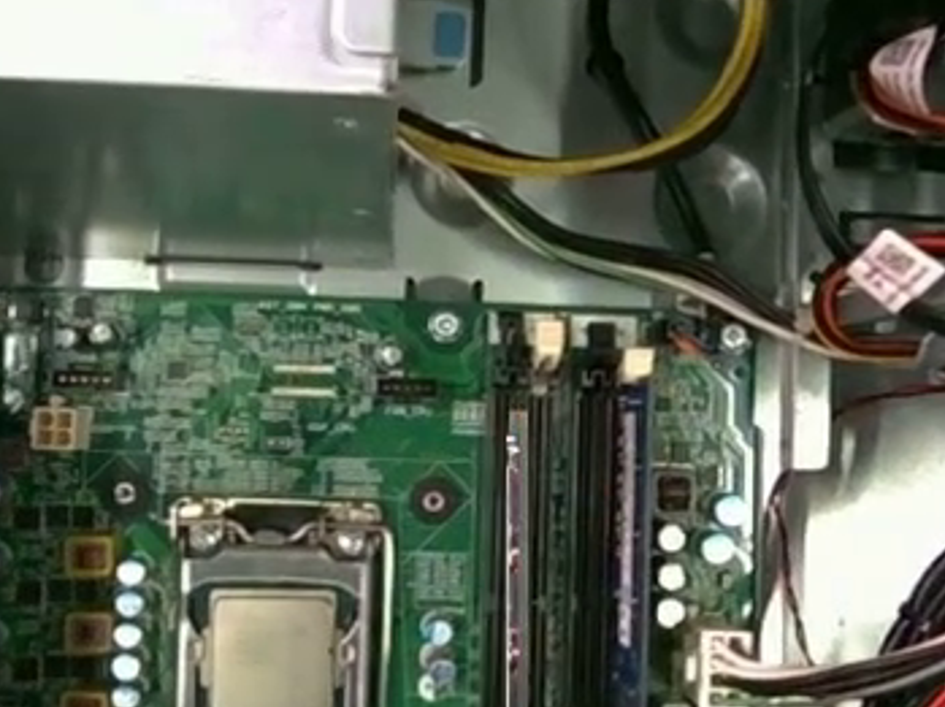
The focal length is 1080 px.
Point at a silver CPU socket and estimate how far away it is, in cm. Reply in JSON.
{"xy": [280, 575], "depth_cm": 25.8}
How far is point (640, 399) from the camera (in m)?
0.254
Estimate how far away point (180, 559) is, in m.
0.257
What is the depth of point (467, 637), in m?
0.265
